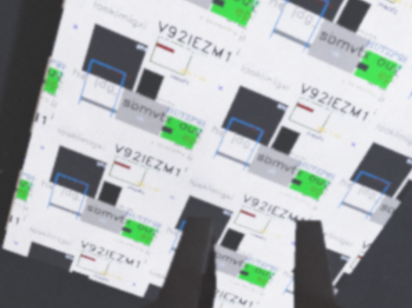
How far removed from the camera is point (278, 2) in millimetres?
204

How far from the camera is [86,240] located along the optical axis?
271mm

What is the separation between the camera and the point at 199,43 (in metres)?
0.22

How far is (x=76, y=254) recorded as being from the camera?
276 millimetres

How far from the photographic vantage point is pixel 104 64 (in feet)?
0.74

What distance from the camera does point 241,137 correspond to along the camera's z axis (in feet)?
0.76

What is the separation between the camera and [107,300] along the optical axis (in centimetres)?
30.8

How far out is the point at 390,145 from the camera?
0.23 meters
